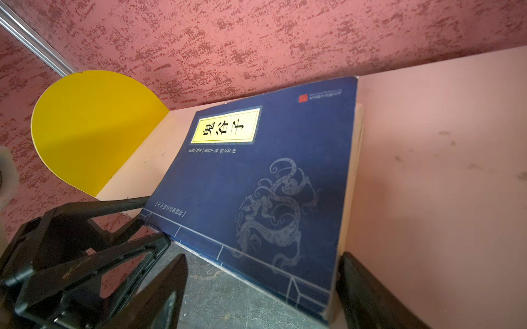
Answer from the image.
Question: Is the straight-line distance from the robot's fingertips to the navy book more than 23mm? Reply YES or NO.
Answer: YES

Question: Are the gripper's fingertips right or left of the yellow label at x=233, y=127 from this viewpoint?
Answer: right

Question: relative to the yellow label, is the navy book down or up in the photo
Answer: down

